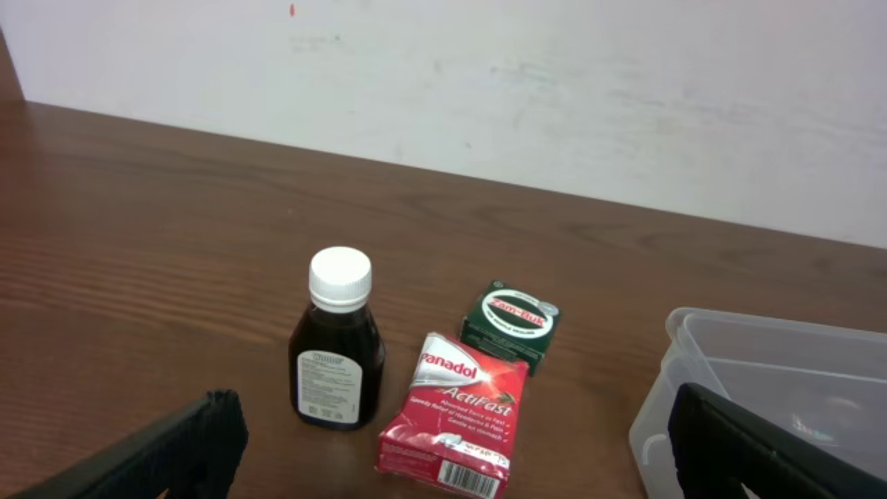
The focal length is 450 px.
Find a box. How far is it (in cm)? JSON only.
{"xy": [509, 325], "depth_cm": 33.1}
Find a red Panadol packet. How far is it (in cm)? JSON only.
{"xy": [448, 437], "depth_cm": 23.7}
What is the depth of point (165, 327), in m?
0.311
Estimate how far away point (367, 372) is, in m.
0.244
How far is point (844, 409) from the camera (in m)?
0.287
